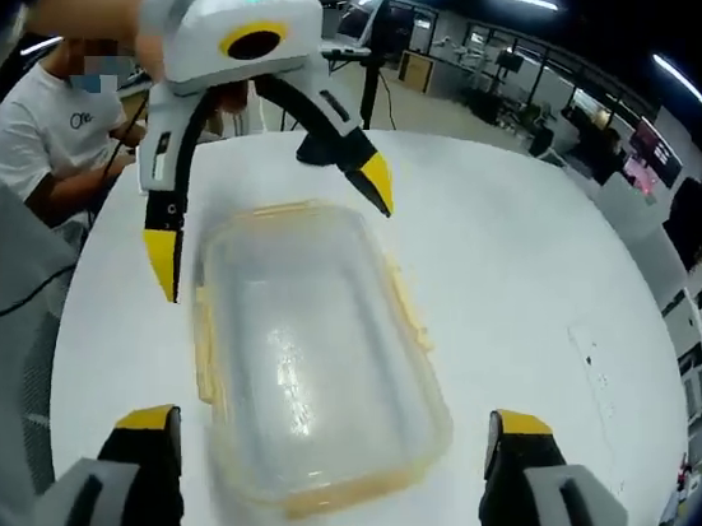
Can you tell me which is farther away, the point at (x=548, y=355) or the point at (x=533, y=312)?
the point at (x=533, y=312)
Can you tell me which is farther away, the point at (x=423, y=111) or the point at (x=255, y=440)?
the point at (x=423, y=111)
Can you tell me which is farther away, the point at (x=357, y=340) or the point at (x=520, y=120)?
the point at (x=520, y=120)
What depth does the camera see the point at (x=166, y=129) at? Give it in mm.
~109 millimetres
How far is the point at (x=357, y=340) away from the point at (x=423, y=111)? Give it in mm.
~3381 millimetres
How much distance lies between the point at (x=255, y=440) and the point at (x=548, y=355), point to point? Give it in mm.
~292 millimetres
